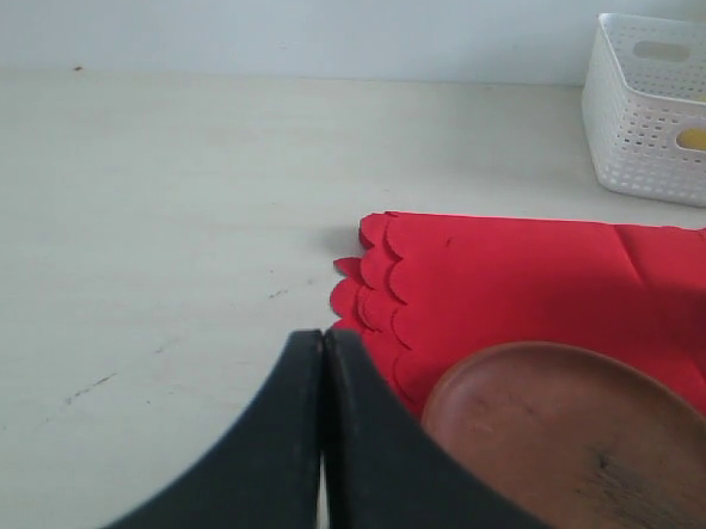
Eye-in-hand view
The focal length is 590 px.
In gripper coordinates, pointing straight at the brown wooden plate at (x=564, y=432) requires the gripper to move down.
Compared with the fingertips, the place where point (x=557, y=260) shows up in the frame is higher.
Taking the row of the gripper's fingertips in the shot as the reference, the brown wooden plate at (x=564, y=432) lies below it.
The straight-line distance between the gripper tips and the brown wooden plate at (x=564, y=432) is 8.6 inches.
